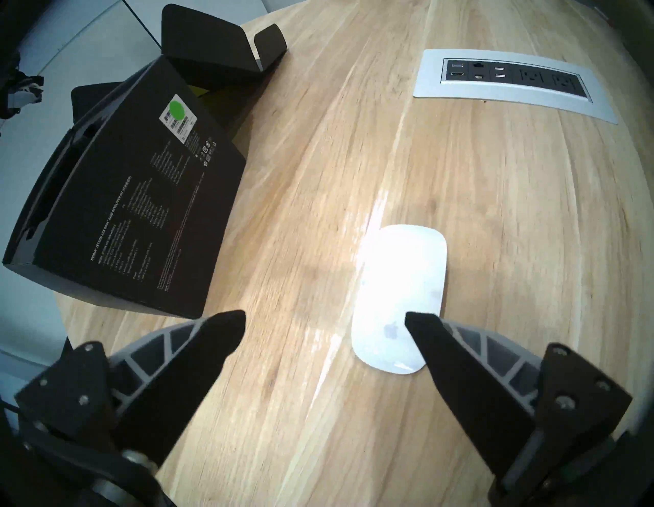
Along the camera's viewing axis, the mouse at pixel (401, 301) is 0.167 m out.
Between the spot at pixel (406, 419) and the spot at pixel (274, 333), the one that comes first in depth is the spot at pixel (406, 419).
The spot at pixel (352, 437) is at a depth of 0.154 m.
The direct distance between the spot at pixel (185, 381) and the mouse at pixel (401, 301) works out to 0.137 m.
Between the spot at pixel (148, 46) and the spot at pixel (174, 306), the one closer to the camera is the spot at pixel (174, 306).
The spot at pixel (417, 63) lies at roughly 0.304 m from the camera.
